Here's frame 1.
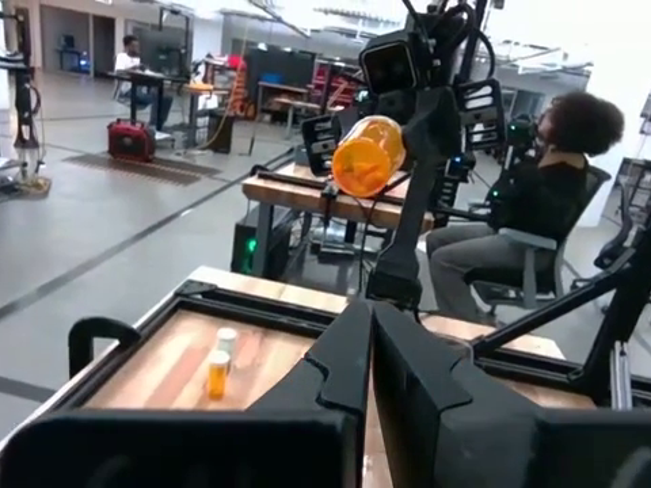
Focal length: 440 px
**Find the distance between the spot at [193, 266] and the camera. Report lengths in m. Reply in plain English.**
3.06 m, roughly.

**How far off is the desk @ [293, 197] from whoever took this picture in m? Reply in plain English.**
The camera is 1.83 m from the desk @ [293, 197].

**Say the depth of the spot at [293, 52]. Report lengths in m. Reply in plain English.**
I'd say 5.20 m.

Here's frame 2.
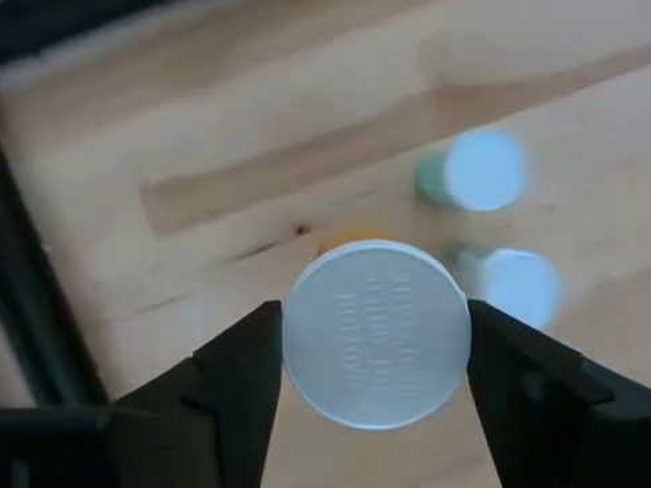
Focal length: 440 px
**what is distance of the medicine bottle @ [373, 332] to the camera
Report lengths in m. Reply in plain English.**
About 0.10 m.

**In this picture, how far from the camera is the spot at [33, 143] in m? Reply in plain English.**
Maybe 0.20 m.

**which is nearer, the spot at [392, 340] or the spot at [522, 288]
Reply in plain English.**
The spot at [392, 340] is the nearer one.

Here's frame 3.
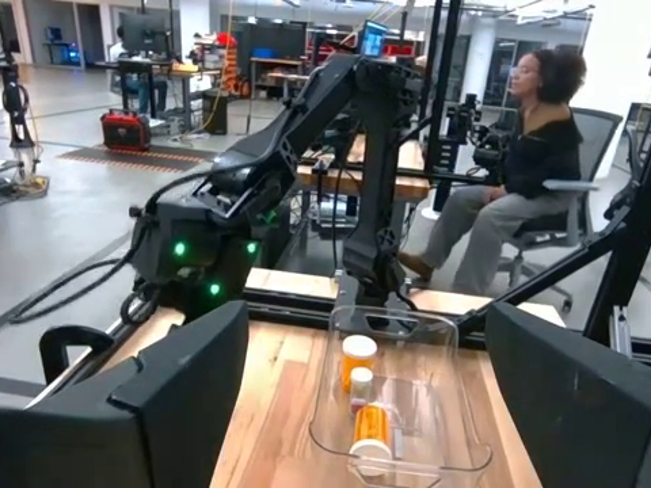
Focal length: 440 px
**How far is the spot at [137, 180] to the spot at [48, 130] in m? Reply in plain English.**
approx 2.04 m

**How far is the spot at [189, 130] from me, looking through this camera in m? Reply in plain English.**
It's 5.75 m away.

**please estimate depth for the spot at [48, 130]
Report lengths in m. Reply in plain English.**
Looks like 5.52 m.

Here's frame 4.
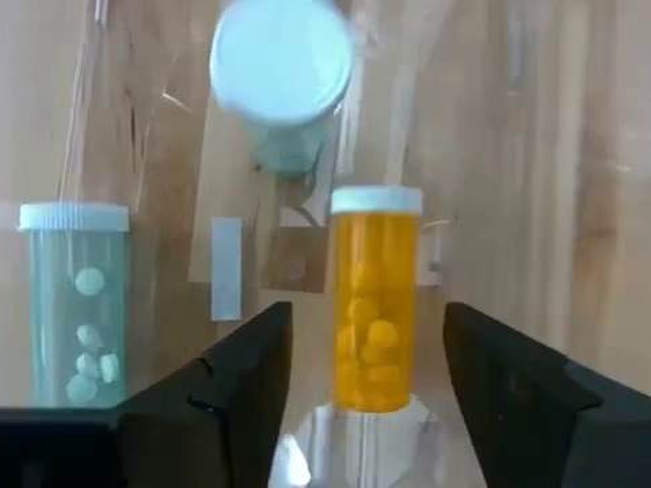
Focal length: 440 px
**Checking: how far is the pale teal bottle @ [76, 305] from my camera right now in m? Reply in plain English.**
It's about 0.13 m away.

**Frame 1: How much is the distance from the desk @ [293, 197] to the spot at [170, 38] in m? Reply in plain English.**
Just about 4.11 m.

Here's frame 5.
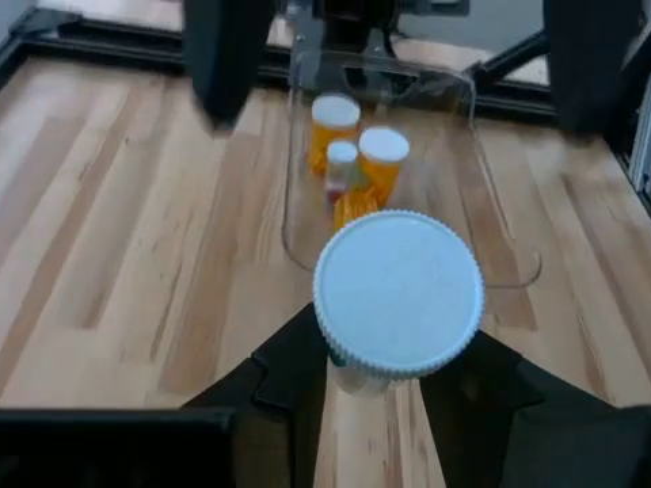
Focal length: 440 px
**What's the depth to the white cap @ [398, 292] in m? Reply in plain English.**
The camera is 0.07 m from the white cap @ [398, 292].

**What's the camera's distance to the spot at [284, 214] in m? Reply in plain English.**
It's 0.42 m away.

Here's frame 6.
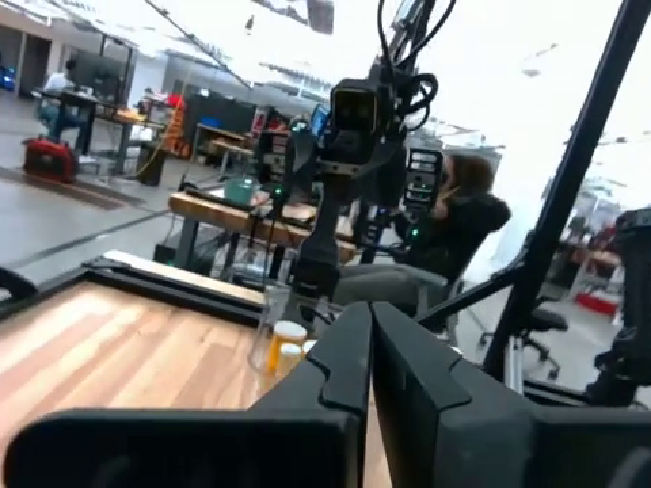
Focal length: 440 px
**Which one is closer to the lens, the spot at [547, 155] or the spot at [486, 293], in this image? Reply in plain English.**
That would be the spot at [486, 293].

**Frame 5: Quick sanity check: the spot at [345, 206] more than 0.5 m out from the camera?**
no

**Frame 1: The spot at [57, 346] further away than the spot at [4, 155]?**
no

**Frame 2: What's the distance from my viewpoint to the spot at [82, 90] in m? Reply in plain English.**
It's about 0.19 m away.

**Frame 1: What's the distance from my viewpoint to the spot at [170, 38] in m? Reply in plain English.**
That's 4.97 m.

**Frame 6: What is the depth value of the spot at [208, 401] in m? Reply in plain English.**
Roughly 0.53 m from the viewpoint.

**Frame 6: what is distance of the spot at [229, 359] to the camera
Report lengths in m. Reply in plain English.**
0.64 m or so.

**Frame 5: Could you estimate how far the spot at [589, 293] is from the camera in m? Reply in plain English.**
That's 0.41 m.

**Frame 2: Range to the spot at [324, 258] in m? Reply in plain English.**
It's roughly 0.10 m from the lens.

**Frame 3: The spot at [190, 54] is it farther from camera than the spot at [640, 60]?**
yes

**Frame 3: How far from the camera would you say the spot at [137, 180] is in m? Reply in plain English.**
Approximately 4.46 m.

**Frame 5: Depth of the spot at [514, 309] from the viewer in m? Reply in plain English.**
Somewhere near 0.39 m.

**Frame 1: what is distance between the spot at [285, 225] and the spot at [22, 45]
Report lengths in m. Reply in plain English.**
I'd say 3.24 m.

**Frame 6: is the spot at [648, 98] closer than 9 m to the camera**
yes

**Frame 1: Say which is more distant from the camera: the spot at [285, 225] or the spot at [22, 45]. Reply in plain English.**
The farther one is the spot at [22, 45].

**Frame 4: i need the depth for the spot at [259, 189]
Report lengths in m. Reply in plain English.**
Roughly 0.15 m from the viewpoint.

